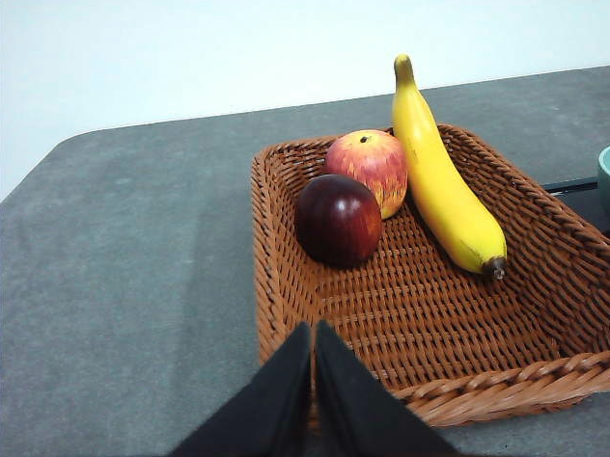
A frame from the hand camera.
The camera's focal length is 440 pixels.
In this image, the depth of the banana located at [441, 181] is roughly 33.5 cm.
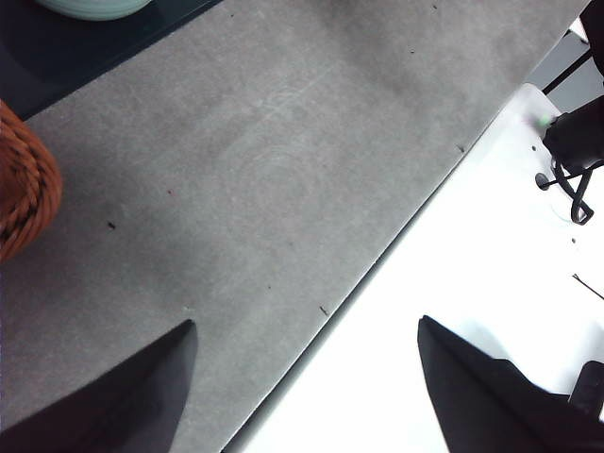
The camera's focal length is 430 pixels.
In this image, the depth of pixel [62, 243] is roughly 26.2 cm.
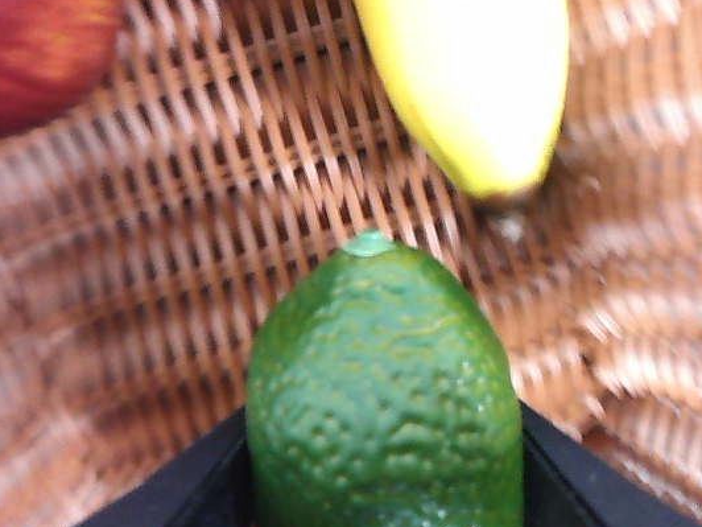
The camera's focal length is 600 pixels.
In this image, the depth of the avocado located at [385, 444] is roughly 8.1 cm.
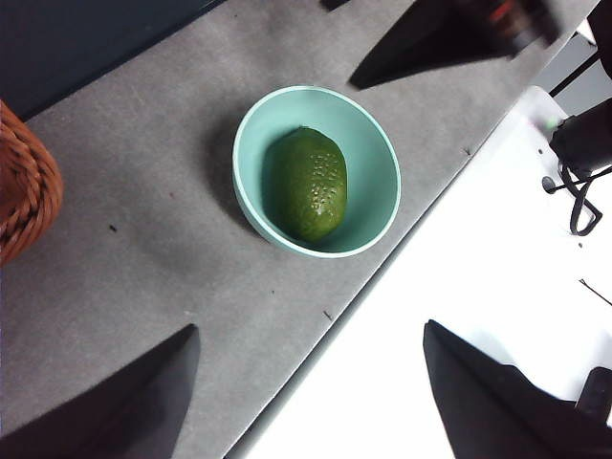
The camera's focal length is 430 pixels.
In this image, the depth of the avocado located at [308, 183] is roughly 28.3 cm.
